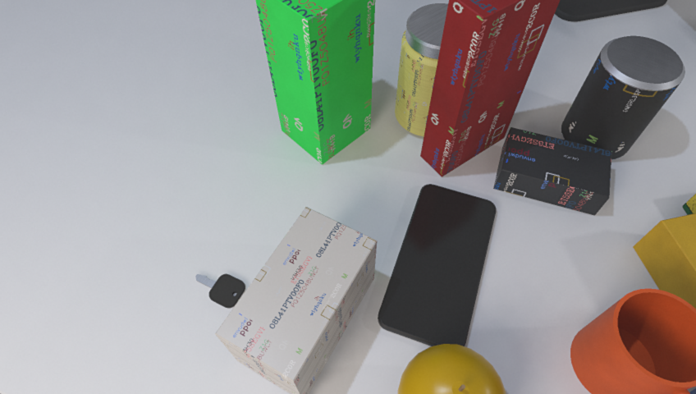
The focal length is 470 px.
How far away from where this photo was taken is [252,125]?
0.539 m

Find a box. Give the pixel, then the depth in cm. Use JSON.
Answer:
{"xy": [301, 302], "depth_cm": 34.1}

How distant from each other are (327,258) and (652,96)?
0.328 meters

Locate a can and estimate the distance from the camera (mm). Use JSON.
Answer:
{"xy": [623, 93], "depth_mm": 427}

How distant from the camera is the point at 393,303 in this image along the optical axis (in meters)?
0.411

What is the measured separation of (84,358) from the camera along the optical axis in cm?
39.6

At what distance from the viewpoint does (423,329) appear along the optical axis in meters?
0.397

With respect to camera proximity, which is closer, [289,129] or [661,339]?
[661,339]

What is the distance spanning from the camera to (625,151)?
0.494 m

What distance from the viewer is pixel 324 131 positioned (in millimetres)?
468

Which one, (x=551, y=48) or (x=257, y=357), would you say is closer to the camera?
(x=257, y=357)

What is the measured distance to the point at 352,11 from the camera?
386 millimetres

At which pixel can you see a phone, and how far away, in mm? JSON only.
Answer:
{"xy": [438, 268], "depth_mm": 429}

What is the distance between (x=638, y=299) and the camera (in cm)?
35.1

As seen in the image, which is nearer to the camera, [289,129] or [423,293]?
[423,293]

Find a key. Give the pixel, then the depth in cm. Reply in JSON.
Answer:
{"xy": [223, 289], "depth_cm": 42.5}

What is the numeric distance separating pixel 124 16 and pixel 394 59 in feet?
1.271

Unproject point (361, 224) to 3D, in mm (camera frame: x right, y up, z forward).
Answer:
(14, -27, 465)

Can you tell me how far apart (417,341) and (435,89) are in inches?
8.83

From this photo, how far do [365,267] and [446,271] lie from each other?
9.4 centimetres

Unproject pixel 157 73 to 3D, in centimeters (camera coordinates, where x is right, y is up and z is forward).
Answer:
(-24.2, 15.7, 59.1)
